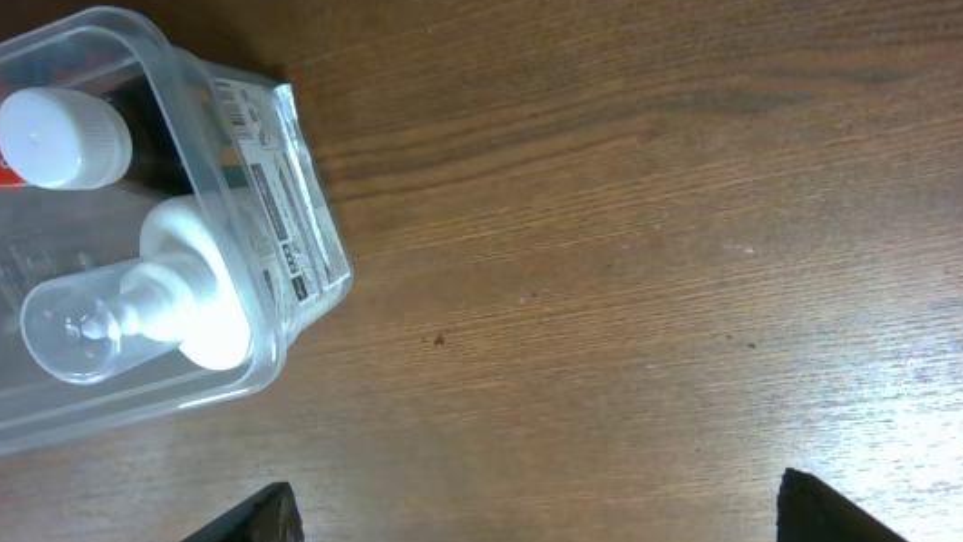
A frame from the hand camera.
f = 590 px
Prompt: how far do the fingers have to go forward to get to the white cap at x=62, y=131
Answer in inches. No need to be exact. Number only.
Response: 4

Prompt: right of the claw: the white cap at x=62, y=131?
Response: no

